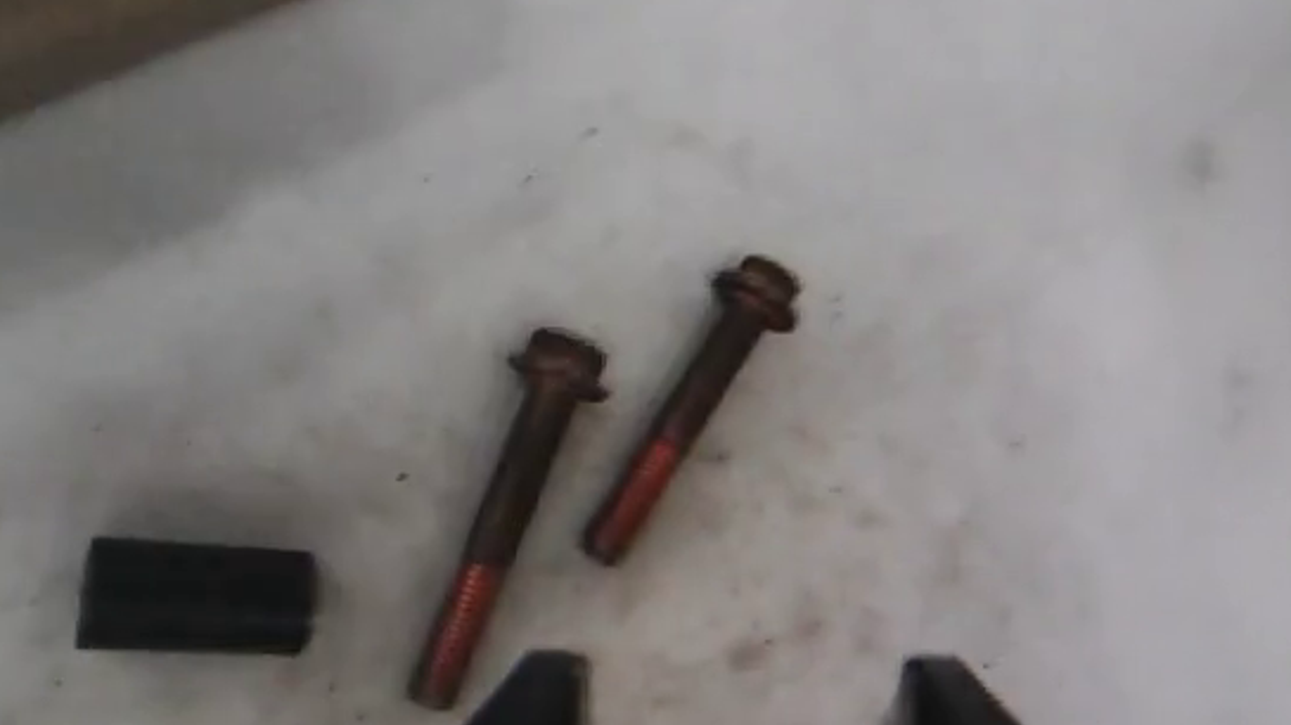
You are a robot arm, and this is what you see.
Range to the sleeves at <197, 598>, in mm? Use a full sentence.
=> In this image, the depth of the sleeves at <197, 598> is roughly 179 millimeters.
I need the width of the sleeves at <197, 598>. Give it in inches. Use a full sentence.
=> The sleeves at <197, 598> is roughly 0.7 inches across.
